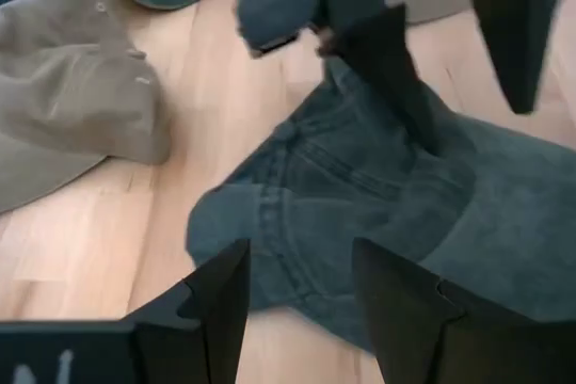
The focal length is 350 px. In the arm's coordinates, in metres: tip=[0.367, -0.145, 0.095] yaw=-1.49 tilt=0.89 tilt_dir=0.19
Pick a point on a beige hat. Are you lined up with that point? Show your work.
Beige hat: at (53, 106)
Going straight down, the gripper lands at: (314, 315)
Offset right in the picture ≈ -0.157 m
Offset up in the picture ≈ 0.123 m
Picture right, in the arm's axes = (cos(yaw), sin(yaw)) = (cos(-1.49), sin(-1.49)) = (0.081, -0.997)
Picture up, in the arm's axes = (-sin(yaw), cos(yaw)) = (0.997, 0.081)
Move = offset right × picture right + offset up × picture up = -0.157 × (0.081, -0.997) + 0.123 × (0.997, 0.081) = (0.110, 0.166) m
Goal = tip + move = (0.367, -0.145) + (0.110, 0.166) = (0.477, 0.021) m
Distance to move = √(0.110² + 0.166²) = 0.199 m
Lined up (within 0.02 m)? 0.199 ≥ 0.02, so no
